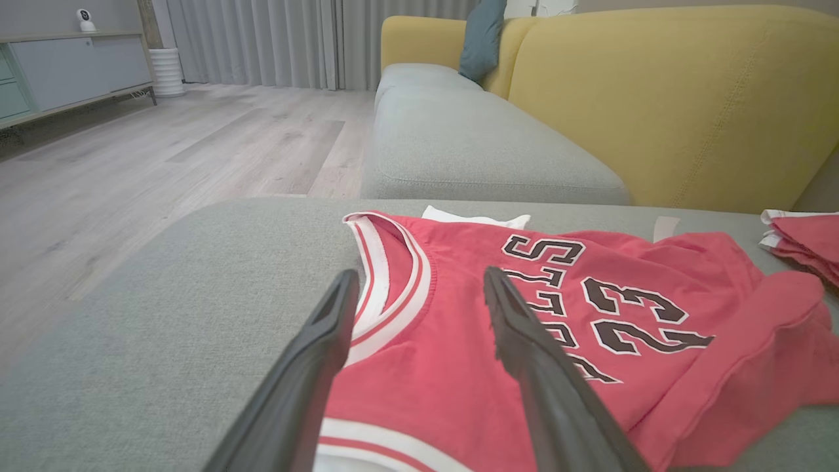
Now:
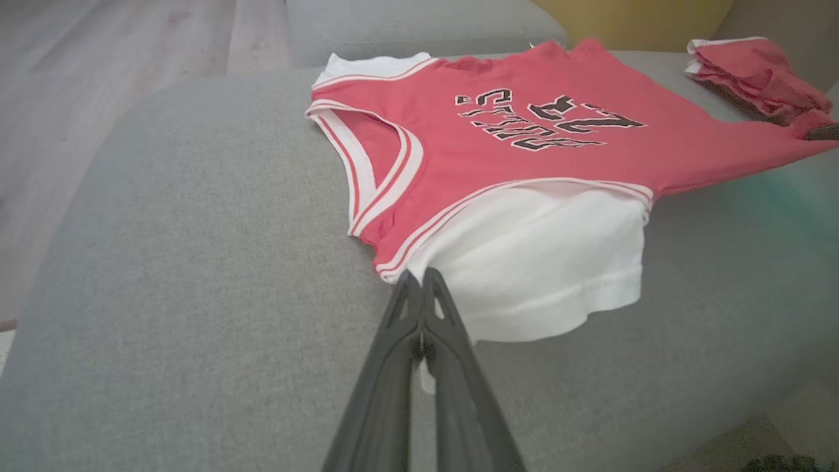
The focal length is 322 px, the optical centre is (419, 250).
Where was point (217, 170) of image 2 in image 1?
[206, 295]
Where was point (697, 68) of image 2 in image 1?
[775, 242]
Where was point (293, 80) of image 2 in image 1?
[325, 212]
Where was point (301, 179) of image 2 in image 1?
[273, 322]
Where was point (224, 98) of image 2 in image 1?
[258, 221]
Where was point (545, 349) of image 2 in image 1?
out of view
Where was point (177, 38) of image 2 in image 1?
[285, 151]
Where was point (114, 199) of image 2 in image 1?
[109, 306]
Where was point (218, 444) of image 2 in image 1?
out of view
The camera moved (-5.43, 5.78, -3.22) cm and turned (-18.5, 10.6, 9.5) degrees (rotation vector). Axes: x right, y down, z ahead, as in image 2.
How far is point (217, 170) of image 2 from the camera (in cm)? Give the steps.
Match in image 1: (206, 295)
Lens distortion: small
With the camera's turn undone = (206, 295) rotated by (18.5, -10.6, -9.5) degrees = (114, 235)
Disparity in x = 114 − 217 = -103 px
Pixels from centre = 114 − 419 = -305 px
Depth = (focal length × move right − pixels from centre × move ahead) ÷ disparity = (322 × (-5.43) − (-305) × (-3.22)) ÷ (-103) = (-1748.46 − 982.1) ÷ (-103) = -2730.56 ÷ (-103) = 26.5 cm
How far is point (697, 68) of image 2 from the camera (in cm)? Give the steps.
Match in image 1: (775, 242)
Lens distortion: too large to triangulate
Depth by eye ≈ 42.1 cm
